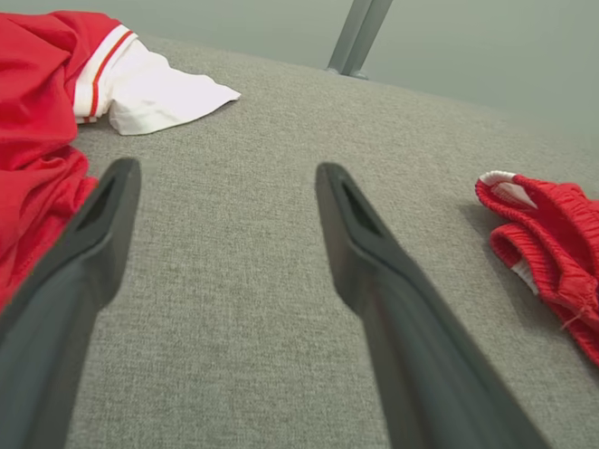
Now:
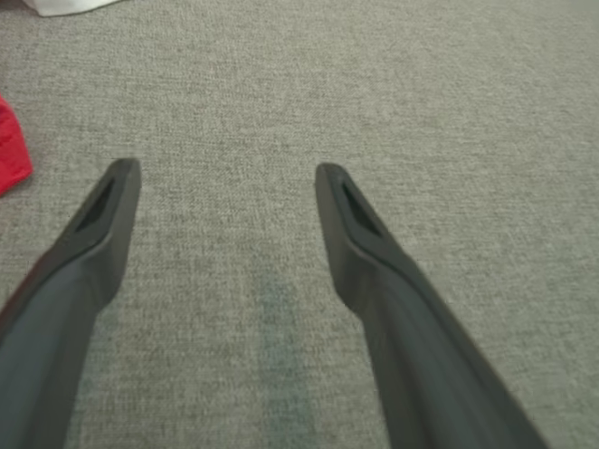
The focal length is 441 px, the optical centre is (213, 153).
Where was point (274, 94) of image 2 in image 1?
[265, 199]
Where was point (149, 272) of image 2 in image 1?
[177, 299]
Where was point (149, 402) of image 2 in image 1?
[172, 368]
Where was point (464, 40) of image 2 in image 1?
[409, 170]
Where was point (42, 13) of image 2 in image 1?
[122, 133]
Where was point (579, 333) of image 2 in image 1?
hidden
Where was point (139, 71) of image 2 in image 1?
[180, 177]
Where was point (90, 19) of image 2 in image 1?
[151, 139]
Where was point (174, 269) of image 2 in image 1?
[191, 299]
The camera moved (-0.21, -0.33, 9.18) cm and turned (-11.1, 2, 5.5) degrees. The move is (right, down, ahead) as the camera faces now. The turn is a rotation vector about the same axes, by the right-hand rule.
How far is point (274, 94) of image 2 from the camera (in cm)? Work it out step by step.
In image 1: (265, 199)
Lens distortion: small
Corrected for the turn = (265, 199) rotated by (11.1, -2, -5.5) degrees = (249, 109)
Parallax in x = 249 − 274 = -25 px
Pixels from centre = 249 − 213 = 36 px
Depth = (focal length × move right − pixels from centre × move ahead) ÷ parallax = (441 × (-0.21) − 36 × 9.18) ÷ (-25) = (-92.61 − 330.48) ÷ (-25) = -423.09 ÷ (-25) = 16.9 cm
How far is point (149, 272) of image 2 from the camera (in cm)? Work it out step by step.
In image 1: (177, 299)
Lens distortion: small
Corrected for the turn = (177, 299) rotated by (11.1, -2, -5.5) degrees = (173, 213)
Parallax in y = 213 − 272 = -59 px
Pixels from centre = 213 − 153 = 60 px
Depth = (focal length × move down − pixels from centre × move ahead) ÷ parallax = (441 × (-0.33) − 60 × 9.18) ÷ (-59) = (-145.53 − 550.8) ÷ (-59) = -696.33 ÷ (-59) = 11.8 cm
